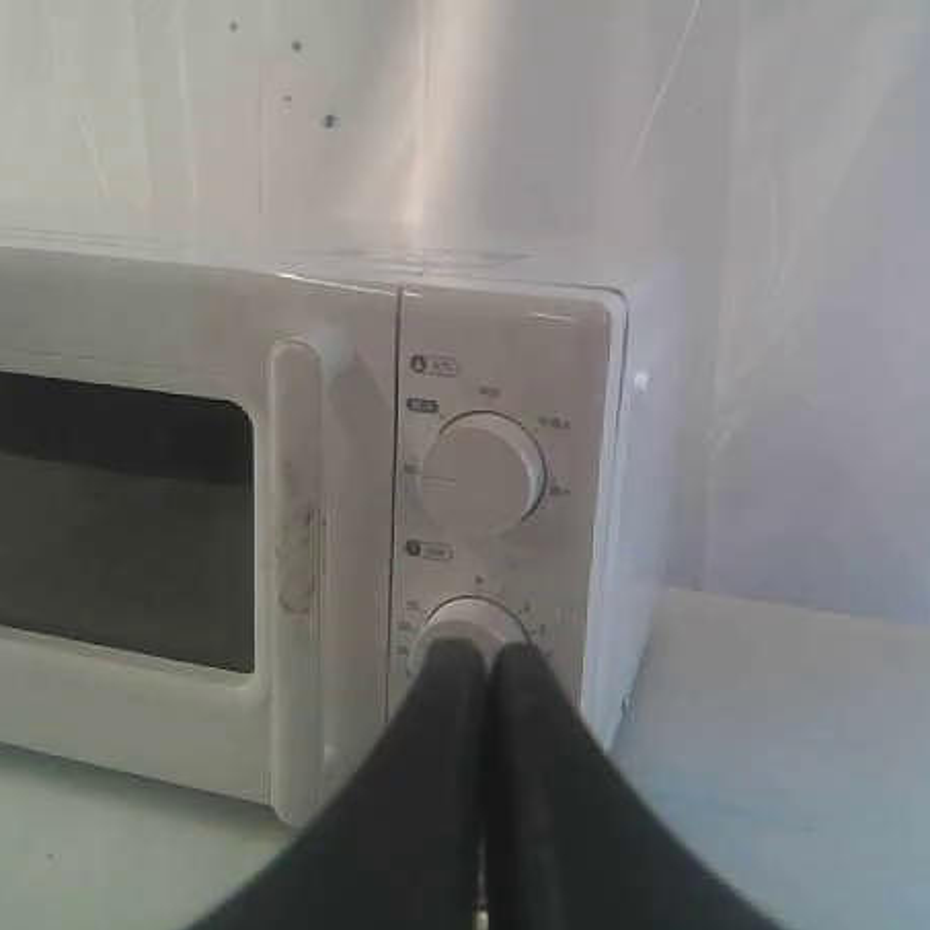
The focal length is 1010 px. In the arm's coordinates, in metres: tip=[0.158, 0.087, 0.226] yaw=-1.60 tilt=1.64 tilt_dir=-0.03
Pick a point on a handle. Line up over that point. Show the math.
Handle: pixel (300, 577)
Where the gripper would land: below the picture
Gap right in the picture: about -0.066 m
Gap up in the picture: about 0.247 m
Picture right, in the arm's axes = (cos(yaw), sin(yaw)) = (cos(-1.60), sin(-1.60)) = (-0.029, -1.000)
Picture up, in the arm's axes = (-sin(yaw), cos(yaw)) = (1.000, -0.029)
Move = gap right * picture right + gap up * picture up = -0.066 * (-0.029, -1.000) + 0.247 * (1.000, -0.029) = (0.249, 0.059) m
New position = tip + move = (0.158, 0.087) + (0.249, 0.059) = (0.407, 0.146) m
Length of the move = sqrt(0.249^2 + 0.059^2) = 0.256 m
Lined up before moving (within 0.02 m)? 0.256 >= 0.02, so no
